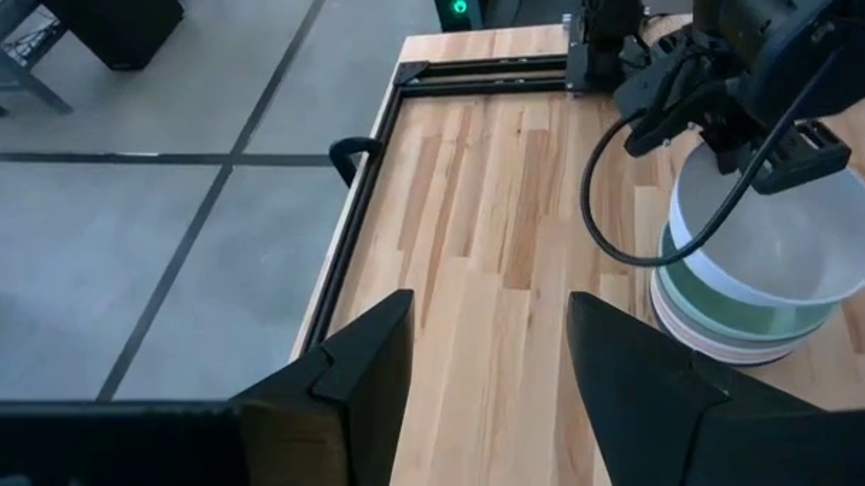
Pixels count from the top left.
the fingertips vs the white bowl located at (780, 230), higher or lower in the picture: Lower
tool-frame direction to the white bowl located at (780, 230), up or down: Down
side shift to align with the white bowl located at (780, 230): Right by 26.2 centimeters
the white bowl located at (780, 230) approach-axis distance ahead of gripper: 26.8 centimeters
